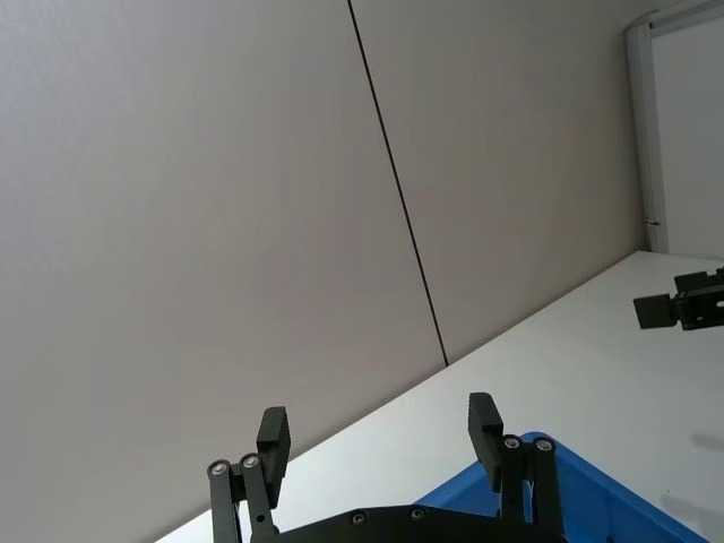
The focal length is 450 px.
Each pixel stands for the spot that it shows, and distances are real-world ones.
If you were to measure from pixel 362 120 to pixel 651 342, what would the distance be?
43.1 cm

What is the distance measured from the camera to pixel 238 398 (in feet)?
1.570

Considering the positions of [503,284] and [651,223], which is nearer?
[503,284]

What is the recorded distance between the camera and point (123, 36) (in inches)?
15.32

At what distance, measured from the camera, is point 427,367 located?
0.591 meters

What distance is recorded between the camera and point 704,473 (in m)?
0.362

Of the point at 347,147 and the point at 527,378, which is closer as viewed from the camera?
the point at 347,147

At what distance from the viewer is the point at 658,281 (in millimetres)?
647

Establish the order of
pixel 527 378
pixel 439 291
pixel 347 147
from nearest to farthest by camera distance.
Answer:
pixel 347 147
pixel 527 378
pixel 439 291

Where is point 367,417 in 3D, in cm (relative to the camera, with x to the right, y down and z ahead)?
(0.4, 18.6, 54.3)

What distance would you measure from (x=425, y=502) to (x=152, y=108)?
1.327 ft

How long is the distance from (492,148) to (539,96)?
0.109m

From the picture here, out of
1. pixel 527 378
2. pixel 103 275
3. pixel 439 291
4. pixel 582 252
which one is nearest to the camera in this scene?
pixel 103 275

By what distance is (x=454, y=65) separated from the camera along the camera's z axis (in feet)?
1.793

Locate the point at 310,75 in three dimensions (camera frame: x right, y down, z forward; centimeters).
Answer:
(-5.6, -20.1, 47.0)

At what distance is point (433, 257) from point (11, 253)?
0.435m

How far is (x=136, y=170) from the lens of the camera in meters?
0.406

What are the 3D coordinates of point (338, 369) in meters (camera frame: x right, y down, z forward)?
(-0.030, 0.124, 0.530)

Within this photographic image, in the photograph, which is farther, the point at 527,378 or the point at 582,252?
the point at 582,252

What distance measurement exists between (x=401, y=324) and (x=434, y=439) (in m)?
0.144

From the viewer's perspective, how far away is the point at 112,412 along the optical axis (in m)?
0.423

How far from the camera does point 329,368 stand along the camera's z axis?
1.724ft

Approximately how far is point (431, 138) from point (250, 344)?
12.71 inches
